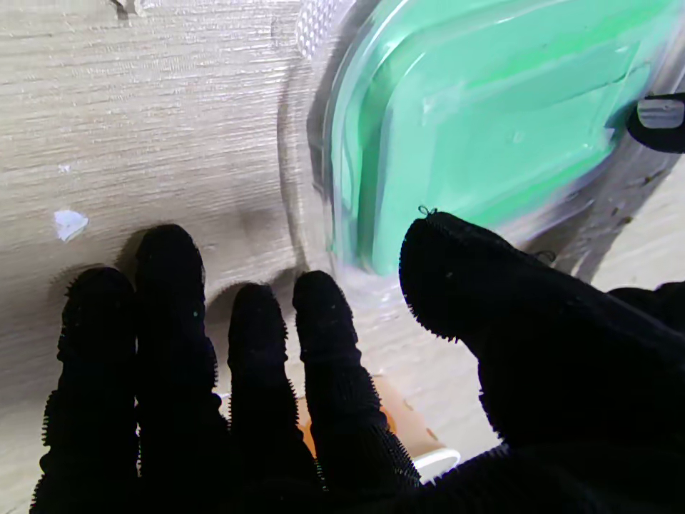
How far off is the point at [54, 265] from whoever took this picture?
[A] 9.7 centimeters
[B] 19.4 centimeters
A
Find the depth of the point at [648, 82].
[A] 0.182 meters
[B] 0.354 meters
A
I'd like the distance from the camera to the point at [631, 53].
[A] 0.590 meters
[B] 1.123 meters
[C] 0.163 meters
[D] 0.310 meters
C
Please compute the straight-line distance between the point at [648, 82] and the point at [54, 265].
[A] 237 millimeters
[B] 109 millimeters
A
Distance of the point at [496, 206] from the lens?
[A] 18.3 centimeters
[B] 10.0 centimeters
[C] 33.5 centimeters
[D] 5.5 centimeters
A
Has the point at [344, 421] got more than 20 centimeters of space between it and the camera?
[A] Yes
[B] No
B
